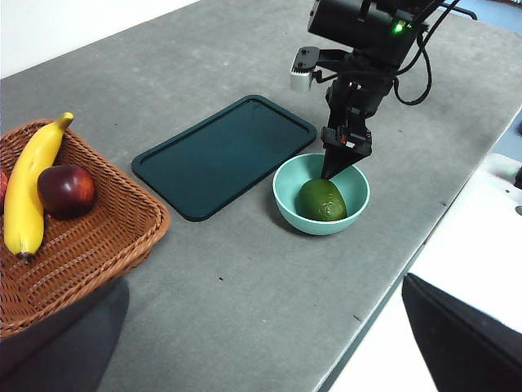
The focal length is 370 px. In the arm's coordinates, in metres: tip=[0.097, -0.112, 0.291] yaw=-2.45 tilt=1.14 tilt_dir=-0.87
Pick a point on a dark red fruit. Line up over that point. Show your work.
Dark red fruit: at (66, 190)
Spot straight below the gripper: below the picture
Error right in the picture ≈ -0.244 m
Error up in the picture ≈ 0.253 m
Picture right, in the arm's axes = (cos(yaw), sin(yaw)) = (cos(-2.45), sin(-2.45)) = (-0.770, -0.638)
Picture up, in the arm's axes = (-sin(yaw), cos(yaw)) = (0.638, -0.770)
Move = error right × picture right + error up × picture up = -0.244 × (-0.770, -0.638) + 0.253 × (0.638, -0.770) = (0.349, -0.039) m
Goal = tip + move = (0.097, -0.112) + (0.349, -0.039) = (0.446, -0.151) m
Distance to move = √(0.349² + (-0.039)²) = 0.351 m
Lined up before the move (within 0.02 m)? 0.351 ≥ 0.02, so no
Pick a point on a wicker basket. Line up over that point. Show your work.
Wicker basket: at (99, 237)
Spot straight below the gripper: below the picture
Error right in the picture ≈ -0.216 m
Error up in the picture ≈ 0.225 m
Picture right, in the arm's axes = (cos(yaw), sin(yaw)) = (cos(-2.45), sin(-2.45)) = (-0.770, -0.638)
Picture up, in the arm's axes = (-sin(yaw), cos(yaw)) = (0.638, -0.770)
Move = error right × picture right + error up × picture up = -0.216 × (-0.770, -0.638) + 0.225 × (0.638, -0.770) = (0.310, -0.035) m
Goal = tip + move = (0.097, -0.112) + (0.310, -0.035) = (0.407, -0.147) m
Distance to move = √(0.310² + (-0.035)²) = 0.312 m
Lined up before the move (within 0.02 m)? 0.312 ≥ 0.02, so no
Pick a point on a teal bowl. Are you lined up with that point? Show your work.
Teal bowl: at (285, 175)
Spot straight below the gripper: below the picture
Error right in the picture ≈ 0.019 m
Error up in the picture ≈ 0.301 m
Picture right, in the arm's axes = (cos(yaw), sin(yaw)) = (cos(-2.45), sin(-2.45)) = (-0.770, -0.638)
Picture up, in the arm's axes = (-sin(yaw), cos(yaw)) = (0.638, -0.770)
Move = error right × picture right + error up × picture up = 0.019 × (-0.770, -0.638) + 0.301 × (0.638, -0.770) = (0.177, -0.244) m
Goal = tip + move = (0.097, -0.112) + (0.177, -0.244) = (0.274, -0.356) m
Distance to move = √(0.177² + (-0.244)²) = 0.301 m
Lined up (within 0.02 m)? 0.301 ≥ 0.02, so no
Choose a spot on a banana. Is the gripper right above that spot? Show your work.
Banana: at (28, 192)
Spot straight below the gripper: below the picture
Error right in the picture ≈ -0.296 m
Error up in the picture ≈ 0.259 m
Picture right, in the arm's axes = (cos(yaw), sin(yaw)) = (cos(-2.45), sin(-2.45)) = (-0.770, -0.638)
Picture up, in the arm's axes = (-sin(yaw), cos(yaw)) = (0.638, -0.770)
Move = error right × picture right + error up × picture up = -0.296 × (-0.770, -0.638) + 0.259 × (0.638, -0.770) = (0.393, -0.011) m
Goal = tip + move = (0.097, -0.112) + (0.393, -0.011) = (0.490, -0.123) m
Distance to move = √(0.393² + (-0.011)²) = 0.393 m
Lined up (within 0.02 m)? 0.393 ≥ 0.02, so no
